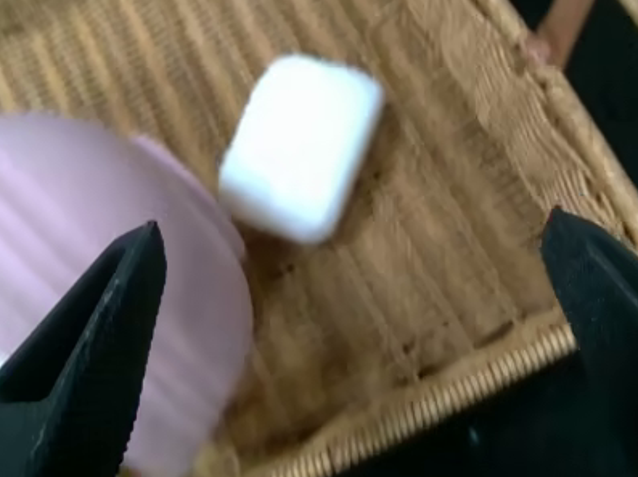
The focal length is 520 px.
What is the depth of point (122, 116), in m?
0.285
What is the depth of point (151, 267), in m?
0.109
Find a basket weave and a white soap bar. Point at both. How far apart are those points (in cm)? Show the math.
Basket weave: at (408, 312), depth: about 24.6 cm
White soap bar: at (294, 156), depth: about 23.2 cm
Offset in the image plane: about 8.9 cm
Depth offset = 24.6 - 23.2 = 1.4 cm
Distance = sqrt(offset in the image plane^2 + depth offset^2) = sqrt(8.9^2 + 1.4^2) = 9.0 cm
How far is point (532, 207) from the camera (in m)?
0.244
